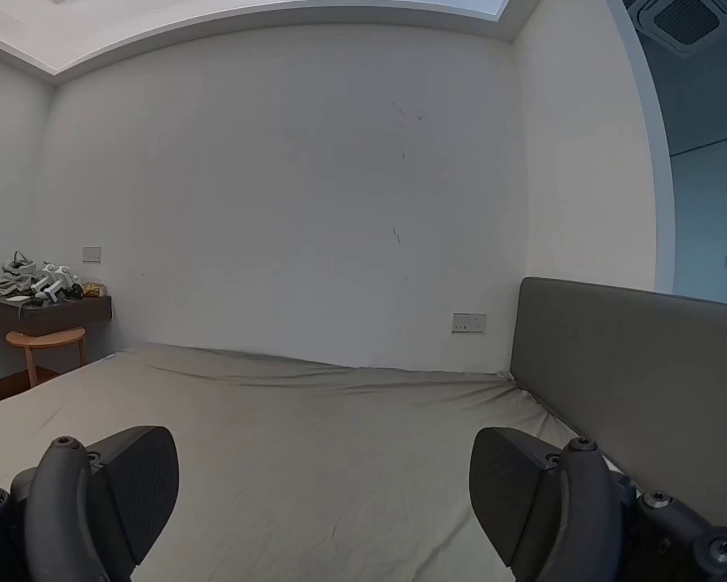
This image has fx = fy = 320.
The z-distance from the camera to point column 326, row 24 is 1.37 meters.
Measured from the camera, point column 141, row 186 is 1.43 meters away.
Comparing point column 461, row 522 and point column 288, row 242, the more distant object is point column 288, row 242.
From point column 288, row 242 to point column 191, row 160 it is 0.71 meters.
The camera sees point column 264, row 206 at a depth of 1.46 meters.
Between point column 191, row 160 and point column 195, row 498, the more distant from the lens is point column 191, row 160.
